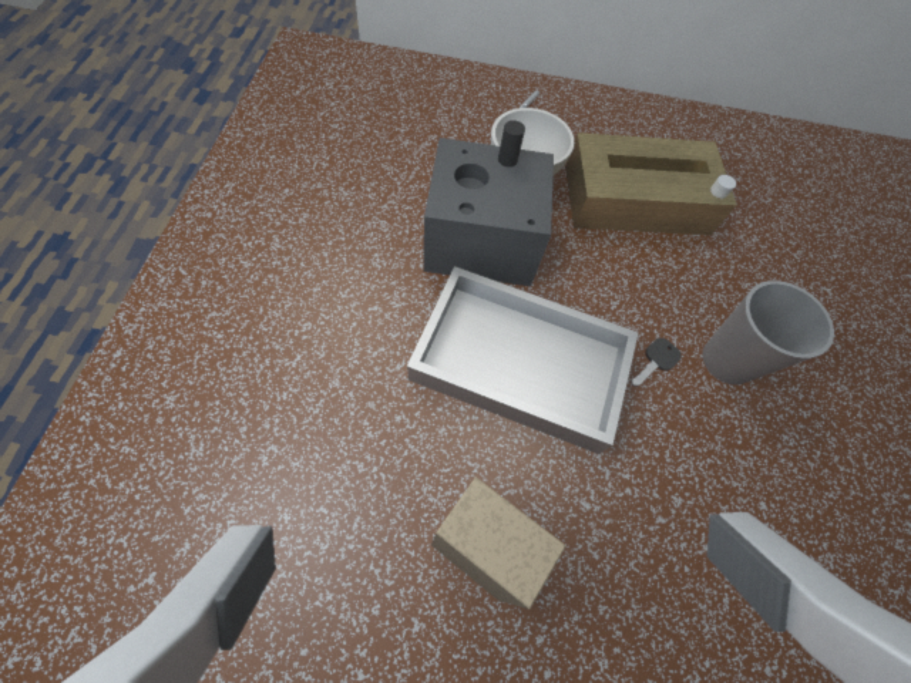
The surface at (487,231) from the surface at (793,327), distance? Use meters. ~0.26 m
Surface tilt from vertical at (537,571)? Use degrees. ~90 degrees
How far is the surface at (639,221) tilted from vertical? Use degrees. ~0 degrees
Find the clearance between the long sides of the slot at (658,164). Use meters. ~0.02 m
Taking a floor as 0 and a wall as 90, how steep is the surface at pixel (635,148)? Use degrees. ~1 degree
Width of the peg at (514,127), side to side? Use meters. ~0.02 m
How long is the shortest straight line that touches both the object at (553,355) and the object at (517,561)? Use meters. ~0.07 m
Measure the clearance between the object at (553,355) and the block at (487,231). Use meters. ~0.01 m
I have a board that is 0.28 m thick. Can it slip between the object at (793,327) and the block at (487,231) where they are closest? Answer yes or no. no
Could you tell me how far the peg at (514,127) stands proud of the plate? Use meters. ~0.03 m
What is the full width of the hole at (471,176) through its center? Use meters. ~0.03 m
